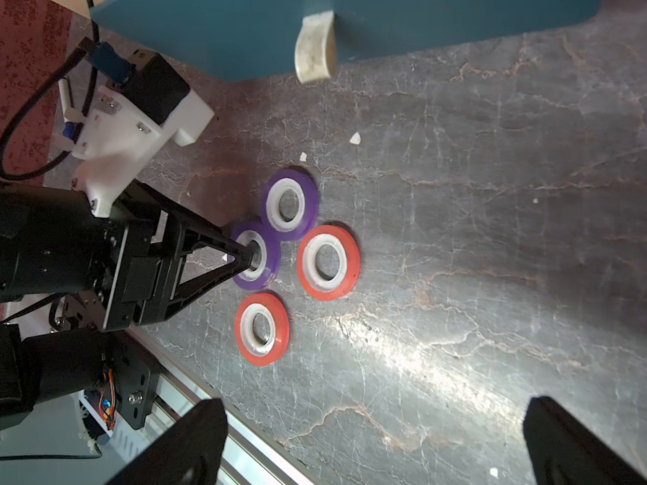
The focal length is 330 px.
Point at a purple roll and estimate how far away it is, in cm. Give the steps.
Position in the image: (290, 180)
Edge pixels: (285, 240), (295, 170)
Apparent span = √((295 - 285)² + (240 - 170)²) = 71 px
Physical span ≈ 5.2 cm
Distance from the camera = focal length · physical span / apparent span = 330 · 5.2 / 71 = 24.2 cm
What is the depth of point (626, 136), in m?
0.166
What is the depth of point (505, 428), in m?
0.187
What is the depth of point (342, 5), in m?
0.114
